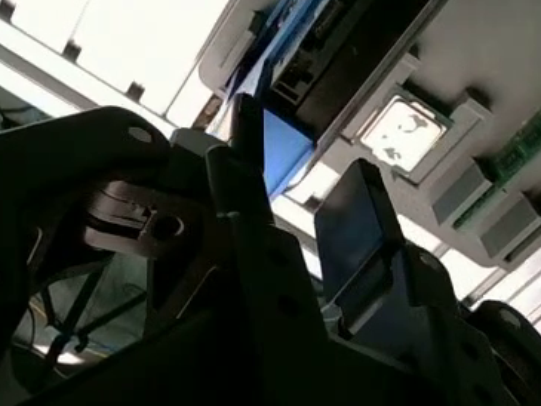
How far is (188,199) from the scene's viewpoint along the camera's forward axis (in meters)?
0.11

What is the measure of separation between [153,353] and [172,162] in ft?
0.16

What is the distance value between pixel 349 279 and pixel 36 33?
0.25 metres

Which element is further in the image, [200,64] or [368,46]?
[200,64]

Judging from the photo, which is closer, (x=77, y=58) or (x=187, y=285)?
(x=187, y=285)

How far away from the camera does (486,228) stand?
332 millimetres

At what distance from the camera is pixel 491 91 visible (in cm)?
29.7

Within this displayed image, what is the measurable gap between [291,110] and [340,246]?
3.9cm

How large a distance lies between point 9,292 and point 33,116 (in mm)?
1295

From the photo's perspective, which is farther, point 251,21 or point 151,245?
point 251,21

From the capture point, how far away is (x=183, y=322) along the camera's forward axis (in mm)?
81

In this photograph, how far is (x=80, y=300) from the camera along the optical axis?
1.21 metres

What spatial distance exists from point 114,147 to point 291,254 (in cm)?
3.6

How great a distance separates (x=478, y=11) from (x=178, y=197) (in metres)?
0.22

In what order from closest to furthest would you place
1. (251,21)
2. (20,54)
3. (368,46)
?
1. (368,46)
2. (251,21)
3. (20,54)

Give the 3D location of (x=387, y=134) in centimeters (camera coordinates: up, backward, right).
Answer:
(3.5, -30.1, 5.9)

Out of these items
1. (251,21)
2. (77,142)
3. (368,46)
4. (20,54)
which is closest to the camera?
(77,142)

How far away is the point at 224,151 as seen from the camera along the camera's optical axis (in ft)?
0.39

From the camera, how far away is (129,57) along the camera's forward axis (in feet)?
1.02

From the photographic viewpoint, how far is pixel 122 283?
1395 mm

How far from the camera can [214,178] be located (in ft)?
0.36

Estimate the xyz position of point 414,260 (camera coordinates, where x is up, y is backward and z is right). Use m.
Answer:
(-0.012, -0.121, 0.029)

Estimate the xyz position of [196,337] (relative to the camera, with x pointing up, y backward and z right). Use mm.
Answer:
(-18, -79, -10)
